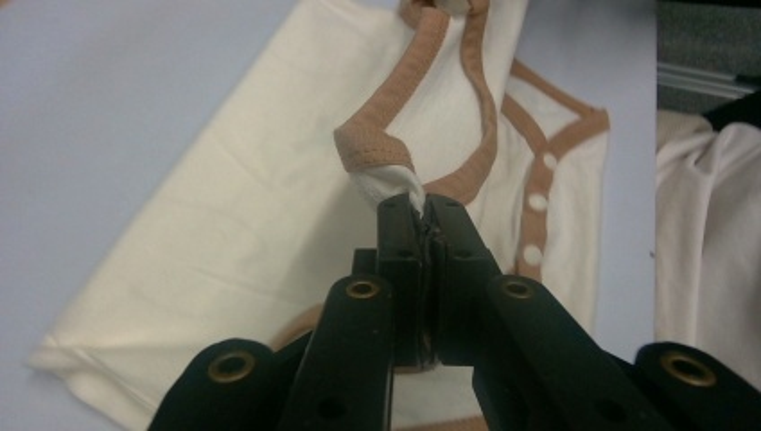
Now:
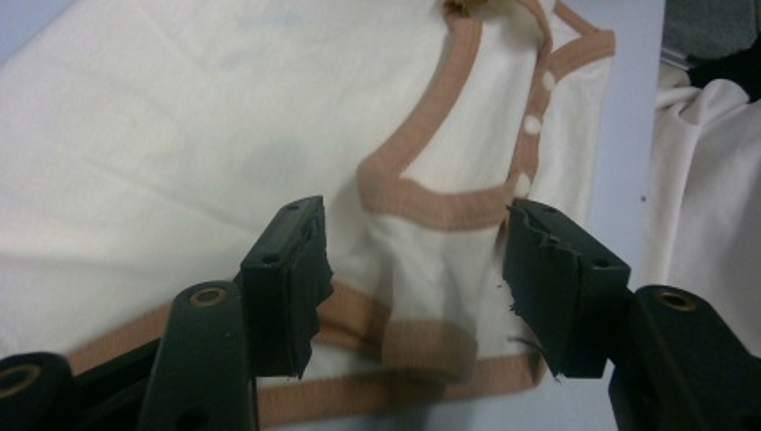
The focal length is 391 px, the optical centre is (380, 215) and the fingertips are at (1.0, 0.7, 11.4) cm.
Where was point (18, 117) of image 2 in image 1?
[151, 244]
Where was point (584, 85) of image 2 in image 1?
[583, 160]
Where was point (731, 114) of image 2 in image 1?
[746, 159]
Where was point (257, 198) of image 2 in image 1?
[313, 280]
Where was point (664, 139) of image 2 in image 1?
[680, 189]
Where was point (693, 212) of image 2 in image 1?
[714, 259]
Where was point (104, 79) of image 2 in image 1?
[204, 208]
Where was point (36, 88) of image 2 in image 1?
[161, 222]
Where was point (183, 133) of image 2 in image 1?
[259, 240]
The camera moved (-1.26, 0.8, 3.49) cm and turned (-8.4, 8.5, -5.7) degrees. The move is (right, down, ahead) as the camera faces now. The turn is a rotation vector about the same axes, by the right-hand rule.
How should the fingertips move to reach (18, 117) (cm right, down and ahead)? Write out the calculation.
In image 1: (151, 244)
Lens distortion: small
Without the rotation = (151, 244) rotated by (8.4, -8.5, 5.7) degrees = (65, 158)
Shift in x = 65 - 18 = 47 px
Pixels from centre = 65 - 380 = -315 px
Depth = (focal length * move right - pixels from centre * move ahead) / shift = (391 * (-1.26) - (-315) * 3.49) / 47 = (-492.66 - (-1099.35)) / 47 = 606.69 / 47 = 12.9 cm
Right of the camera ≈ -12.1 cm
Down from the camera ≈ -3.3 cm
Offset = (right, down, depth) - fingertips = (-12.1, -3.3, 12.9) - (1.0, 0.7, 11.4) = (-13.1, -4.0, 1.5) cm
If I closed now, would that point be between the fingertips? no
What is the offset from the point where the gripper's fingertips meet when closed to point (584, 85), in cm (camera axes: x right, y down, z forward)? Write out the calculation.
In image 1: (583, 160)
Lens distortion: small
Without the rotation = (583, 160) rotated by (8.4, -8.5, 5.7) degrees = (525, 123)
Shift in x = 525 - 584 = -59 px
Pixels from centre = 525 - 380 = 145 px
Depth = (focal length * move right - pixels from centre * move ahead) / shift = (391 * (-1.26) - 145 * 3.49) / (-59) = (-492.66 - 506.05) / (-59) = -998.71 / (-59) = 16.9 cm
Right of the camera = (x - centre x) * depth / focal length = (584 - 380) * 16.9 / 391 = 8.8 cm
Down from the camera = (y - centre y) * depth / focal length = (85 - 215) * 16.9 / 391 = -5.6 cm
Offset = (right, down, depth) - fingertips = (8.8, -5.6, 16.9) - (1.0, 0.7, 11.4) = (7.8, -6.3, 5.5) cm
If I closed now, would that point be between the fingertips? no
